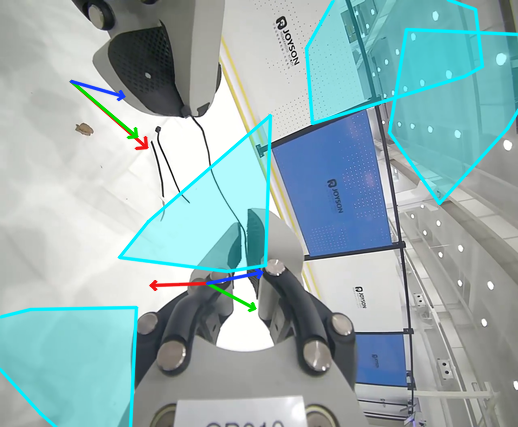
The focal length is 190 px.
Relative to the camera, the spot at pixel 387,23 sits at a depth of 3.8 meters.
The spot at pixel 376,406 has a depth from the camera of 3.1 meters.
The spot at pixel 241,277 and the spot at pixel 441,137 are 5.6 meters apart.
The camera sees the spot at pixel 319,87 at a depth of 1.6 meters.
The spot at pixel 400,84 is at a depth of 4.2 meters.
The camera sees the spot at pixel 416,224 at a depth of 4.6 meters.
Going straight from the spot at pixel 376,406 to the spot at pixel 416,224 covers 4.0 meters.
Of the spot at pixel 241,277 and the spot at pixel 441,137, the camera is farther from the spot at pixel 441,137.
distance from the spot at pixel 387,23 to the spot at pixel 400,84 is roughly 1.3 meters
